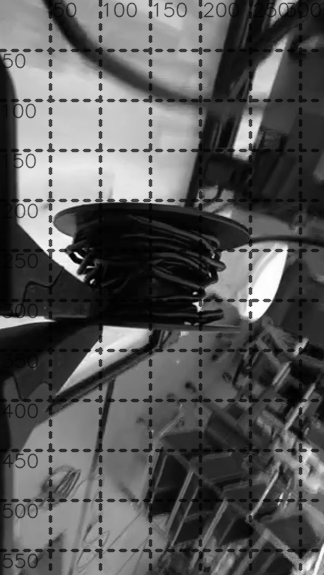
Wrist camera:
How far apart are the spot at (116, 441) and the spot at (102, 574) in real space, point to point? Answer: The Euclidean distance from the spot at (116, 441) to the spot at (102, 574) measures 2.94 m.
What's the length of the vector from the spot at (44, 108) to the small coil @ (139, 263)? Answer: The distance of the spot at (44, 108) from the small coil @ (139, 263) is about 0.28 m.
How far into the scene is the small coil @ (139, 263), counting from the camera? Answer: From where the picture was taken, the small coil @ (139, 263) is about 0.12 m away.
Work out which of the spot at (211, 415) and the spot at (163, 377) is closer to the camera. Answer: The spot at (211, 415) and the spot at (163, 377) differ in depth, and the closer of them is the spot at (163, 377).
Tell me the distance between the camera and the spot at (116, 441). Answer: From the viewpoint of this photo, the spot at (116, 441) is 2.86 m away.
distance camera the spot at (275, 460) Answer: From where the picture was taken, the spot at (275, 460) is about 3.14 m away.
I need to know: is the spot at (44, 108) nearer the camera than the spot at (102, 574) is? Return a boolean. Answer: true
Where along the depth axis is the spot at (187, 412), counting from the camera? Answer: The spot at (187, 412) sits 3.45 m from the camera.
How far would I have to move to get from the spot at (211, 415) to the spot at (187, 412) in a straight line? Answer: The 3D distance between the spot at (211, 415) and the spot at (187, 412) comes to 0.25 m.
